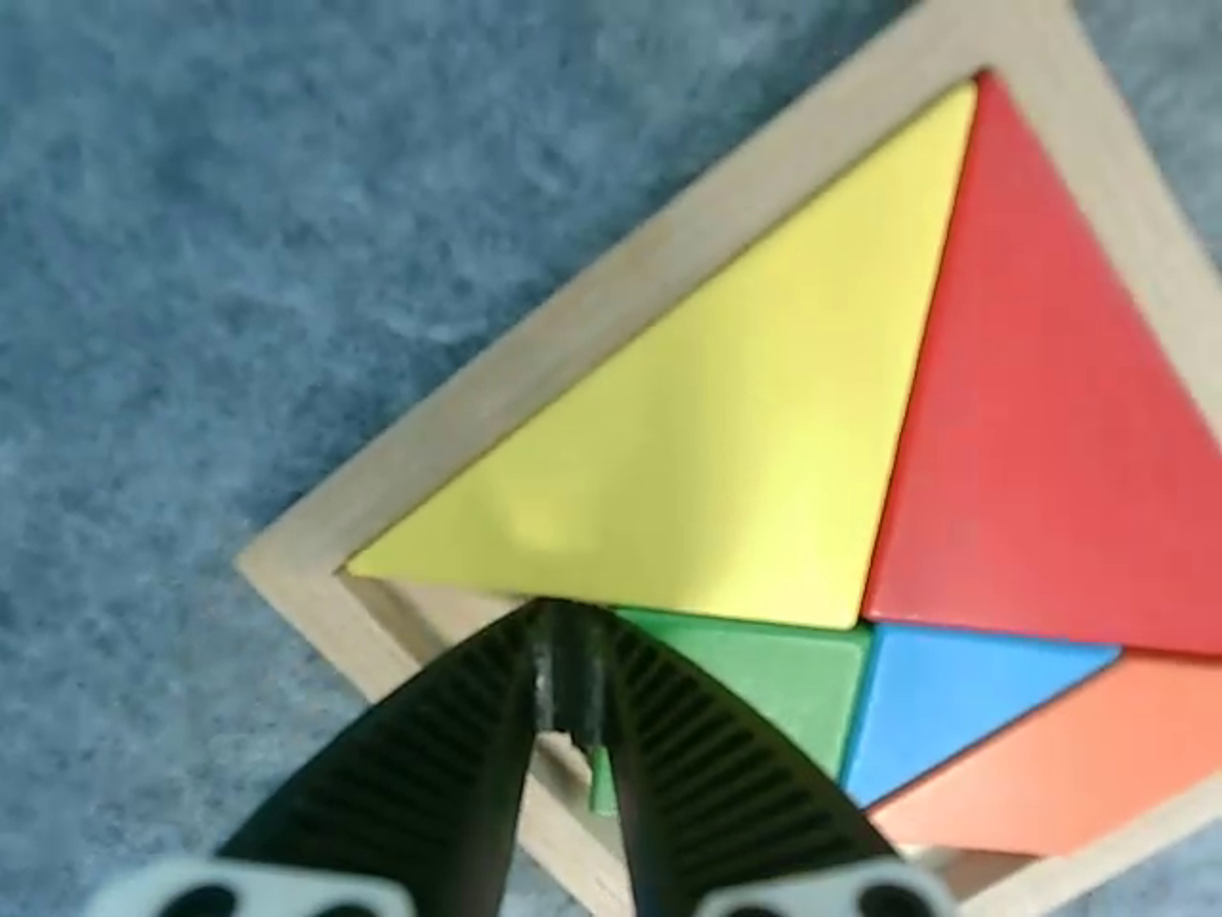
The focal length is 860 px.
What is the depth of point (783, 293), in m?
0.103
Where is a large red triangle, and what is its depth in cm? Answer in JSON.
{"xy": [1054, 501], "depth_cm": 11.2}
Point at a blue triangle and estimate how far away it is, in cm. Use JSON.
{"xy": [940, 688], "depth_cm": 12.0}
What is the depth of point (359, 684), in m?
0.123
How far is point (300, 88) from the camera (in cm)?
10.5
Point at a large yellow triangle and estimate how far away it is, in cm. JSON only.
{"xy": [707, 476], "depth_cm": 11.1}
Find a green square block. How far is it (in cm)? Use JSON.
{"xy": [795, 673], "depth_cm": 11.9}
